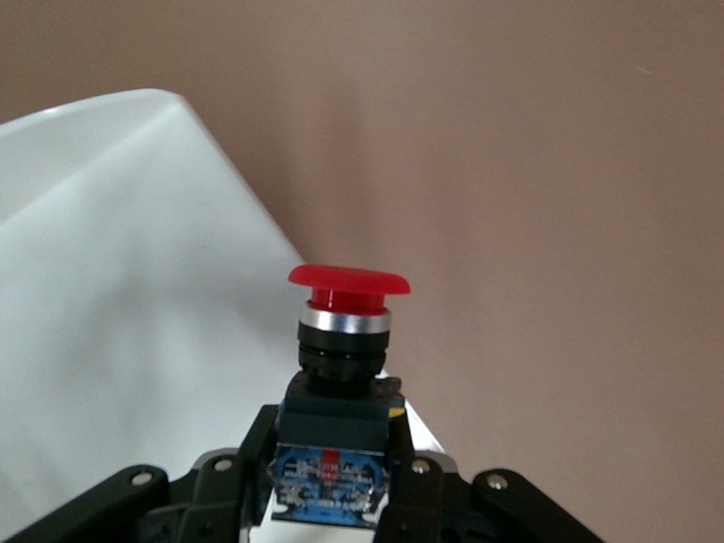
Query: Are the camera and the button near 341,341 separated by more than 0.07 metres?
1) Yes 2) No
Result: 1
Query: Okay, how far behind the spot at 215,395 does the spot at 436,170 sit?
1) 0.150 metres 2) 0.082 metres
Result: 1
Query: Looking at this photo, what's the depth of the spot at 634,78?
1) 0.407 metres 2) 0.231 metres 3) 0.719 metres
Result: 1
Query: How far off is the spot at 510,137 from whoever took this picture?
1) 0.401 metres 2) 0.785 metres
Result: 1
